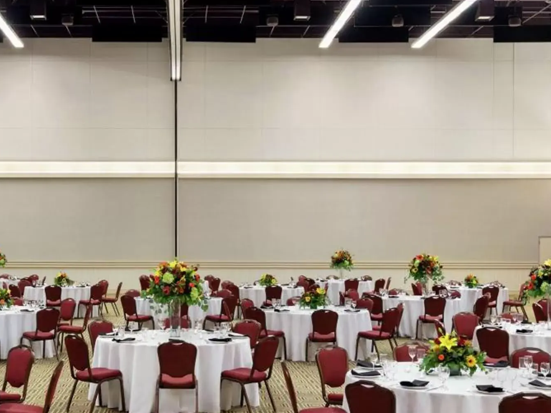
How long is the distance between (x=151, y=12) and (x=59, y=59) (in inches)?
130

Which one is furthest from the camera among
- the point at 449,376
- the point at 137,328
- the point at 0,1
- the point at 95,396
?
the point at 0,1

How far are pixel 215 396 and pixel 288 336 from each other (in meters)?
4.12

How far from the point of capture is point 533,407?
586 cm

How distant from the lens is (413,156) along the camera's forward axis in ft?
77.3

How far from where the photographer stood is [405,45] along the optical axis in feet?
78.2

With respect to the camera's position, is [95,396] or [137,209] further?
[137,209]

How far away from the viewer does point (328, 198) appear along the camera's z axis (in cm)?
2325

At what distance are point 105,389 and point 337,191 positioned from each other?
48.2 ft

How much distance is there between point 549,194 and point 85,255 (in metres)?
13.7

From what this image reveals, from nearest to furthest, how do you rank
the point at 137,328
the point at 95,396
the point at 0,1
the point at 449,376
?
the point at 449,376
the point at 95,396
the point at 137,328
the point at 0,1

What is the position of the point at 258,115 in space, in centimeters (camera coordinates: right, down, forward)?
(-54, -262, 2305)

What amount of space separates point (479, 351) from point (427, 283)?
1273 cm

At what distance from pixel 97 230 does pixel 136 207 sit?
131 centimetres

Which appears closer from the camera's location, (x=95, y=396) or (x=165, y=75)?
(x=95, y=396)

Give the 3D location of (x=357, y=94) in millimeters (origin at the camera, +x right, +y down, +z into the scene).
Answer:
(2332, -3230, 23498)

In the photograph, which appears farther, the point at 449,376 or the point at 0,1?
the point at 0,1

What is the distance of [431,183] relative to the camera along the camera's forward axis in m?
23.7

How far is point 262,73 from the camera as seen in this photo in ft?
76.0

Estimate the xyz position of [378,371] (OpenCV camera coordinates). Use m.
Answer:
(0.93, 1.52, 7.28)

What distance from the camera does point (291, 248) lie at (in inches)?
908

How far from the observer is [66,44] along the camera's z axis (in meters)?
22.5

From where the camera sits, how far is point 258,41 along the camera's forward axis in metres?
23.2
